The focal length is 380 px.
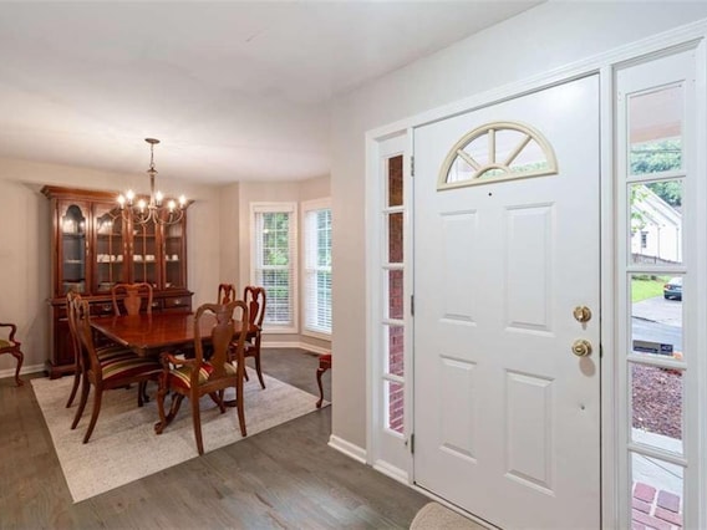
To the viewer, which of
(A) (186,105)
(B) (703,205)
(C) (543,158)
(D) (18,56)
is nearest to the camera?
(B) (703,205)

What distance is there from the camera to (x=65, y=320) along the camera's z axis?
4.35 meters

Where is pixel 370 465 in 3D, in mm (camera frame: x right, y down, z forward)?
(110, 1284, 2449)

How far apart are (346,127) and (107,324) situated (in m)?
2.88

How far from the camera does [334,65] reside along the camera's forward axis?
2.27 meters

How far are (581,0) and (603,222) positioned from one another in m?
0.94

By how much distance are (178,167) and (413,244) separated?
3806 mm

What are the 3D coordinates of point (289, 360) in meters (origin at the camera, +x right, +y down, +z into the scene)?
(-0.84, 1.26, 5.13)

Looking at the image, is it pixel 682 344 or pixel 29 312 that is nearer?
pixel 682 344

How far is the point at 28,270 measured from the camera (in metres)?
4.54

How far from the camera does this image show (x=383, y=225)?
2.41 m

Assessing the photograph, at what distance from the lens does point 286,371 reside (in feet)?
15.1

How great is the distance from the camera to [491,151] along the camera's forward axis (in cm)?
187

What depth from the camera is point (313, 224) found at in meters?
5.67

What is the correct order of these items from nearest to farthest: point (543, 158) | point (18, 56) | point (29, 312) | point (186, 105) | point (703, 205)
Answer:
point (703, 205), point (543, 158), point (18, 56), point (186, 105), point (29, 312)

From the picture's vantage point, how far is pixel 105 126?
3.31 metres

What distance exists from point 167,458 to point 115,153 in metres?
3.18

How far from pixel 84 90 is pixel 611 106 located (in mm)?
3092

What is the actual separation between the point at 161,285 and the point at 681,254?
5.33 m

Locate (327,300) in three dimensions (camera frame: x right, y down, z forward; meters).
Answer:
(-0.36, 0.50, 5.47)

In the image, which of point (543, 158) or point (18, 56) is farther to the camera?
point (18, 56)

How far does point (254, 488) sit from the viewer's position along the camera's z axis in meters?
2.26

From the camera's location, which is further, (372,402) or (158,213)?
(158,213)
